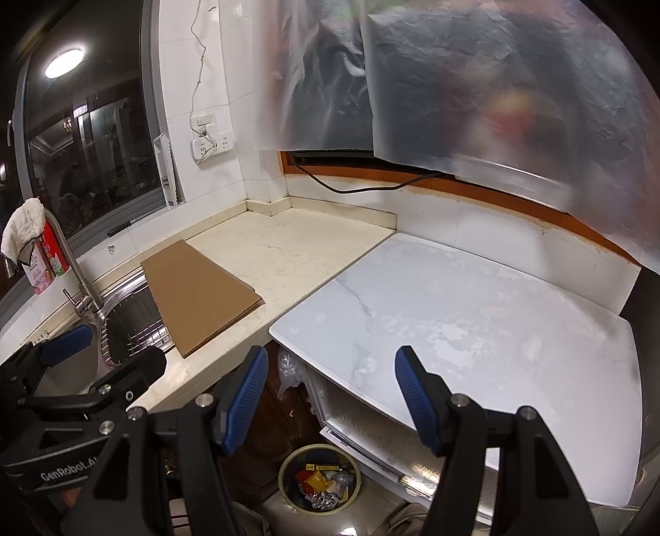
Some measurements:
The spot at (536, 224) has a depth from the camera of 345 mm.
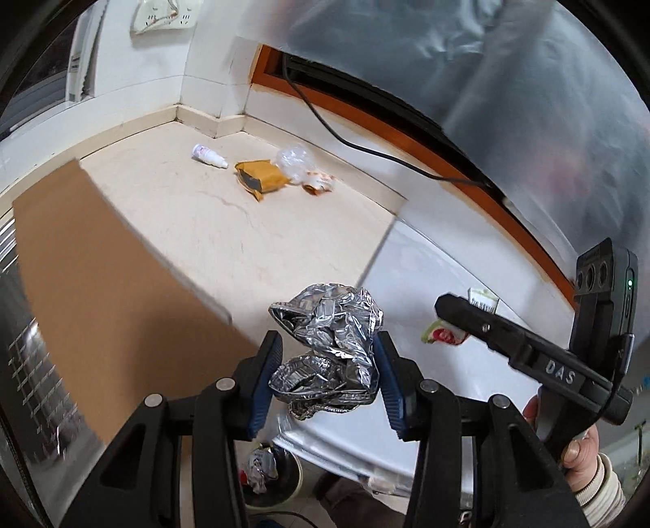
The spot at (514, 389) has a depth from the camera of 298 mm.
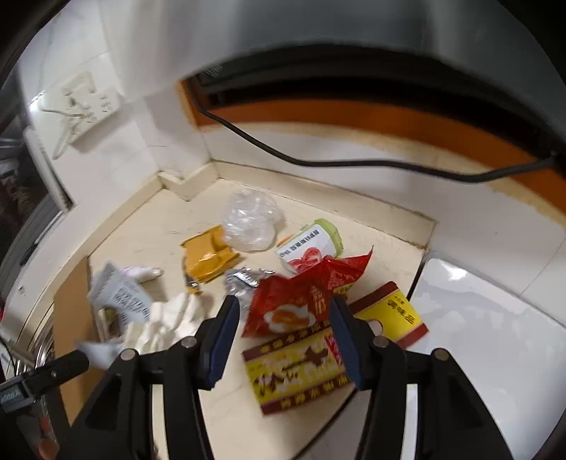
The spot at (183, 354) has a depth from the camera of 66 mm.
